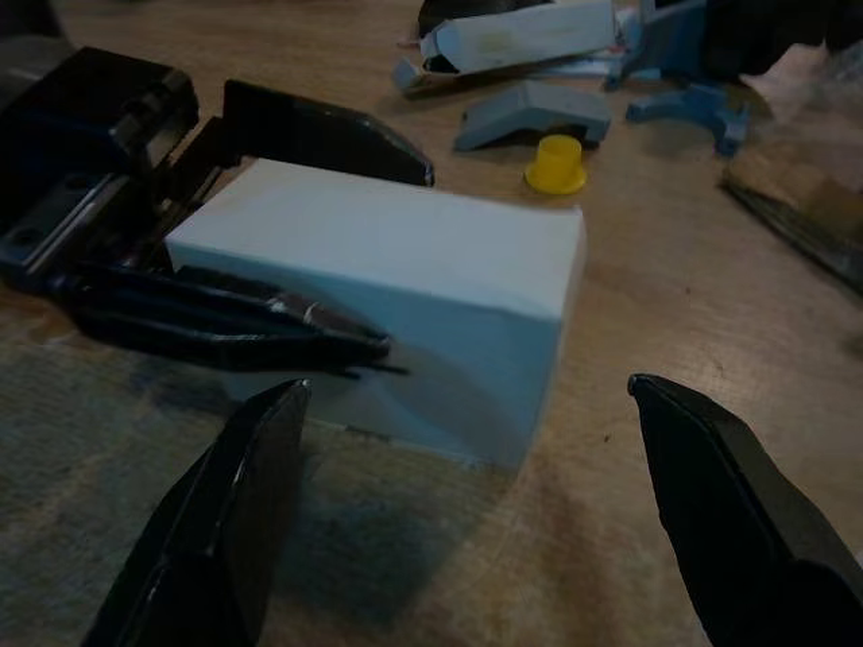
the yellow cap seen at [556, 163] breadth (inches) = 1.0
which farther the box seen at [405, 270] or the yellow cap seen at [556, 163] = yellow cap
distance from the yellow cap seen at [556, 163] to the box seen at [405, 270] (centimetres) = 15.5
